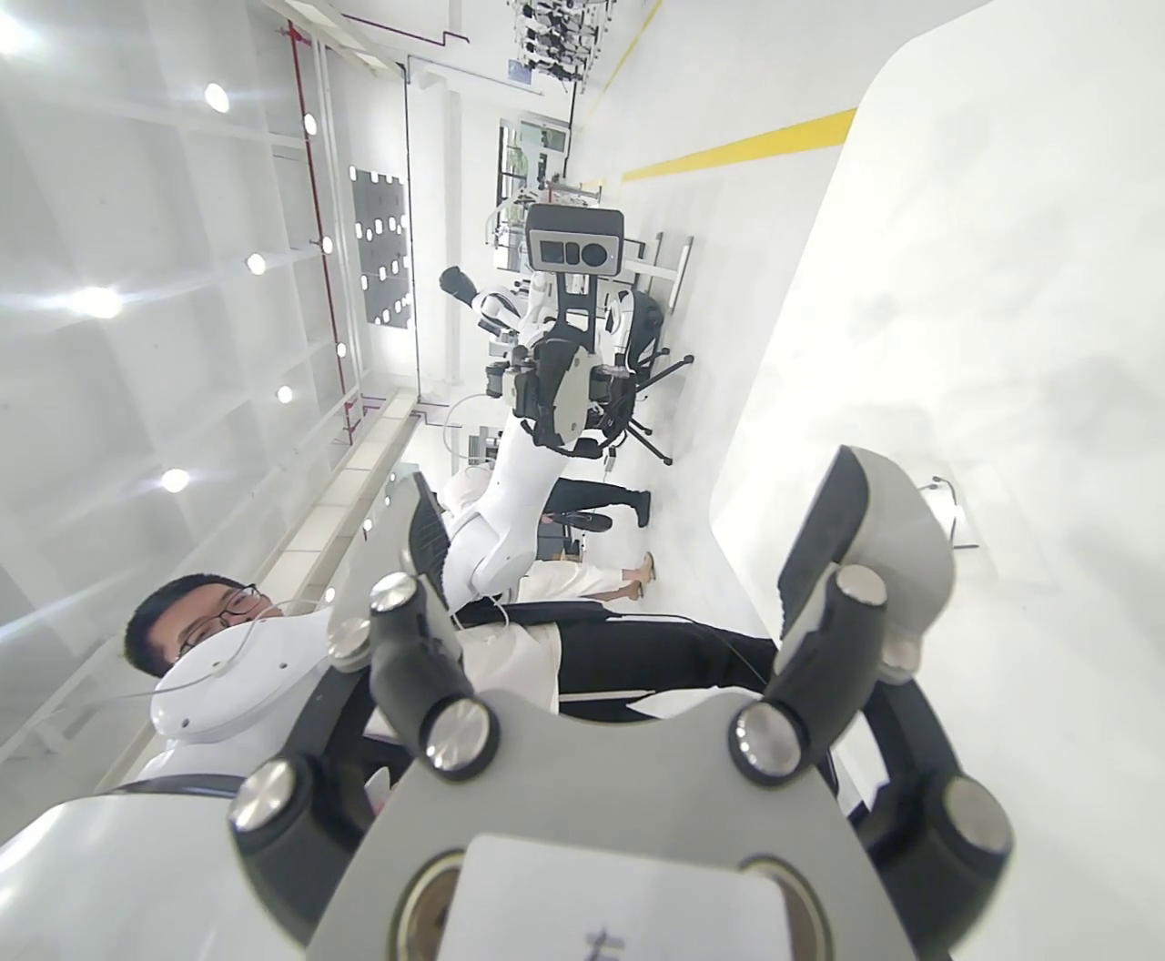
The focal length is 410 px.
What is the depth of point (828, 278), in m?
0.451
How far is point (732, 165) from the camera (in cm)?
213.8
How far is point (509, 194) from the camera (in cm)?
593.7
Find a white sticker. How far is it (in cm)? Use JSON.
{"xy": [528, 899], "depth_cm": 4.5}
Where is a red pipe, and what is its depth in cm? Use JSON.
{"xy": [293, 31], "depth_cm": 496.1}
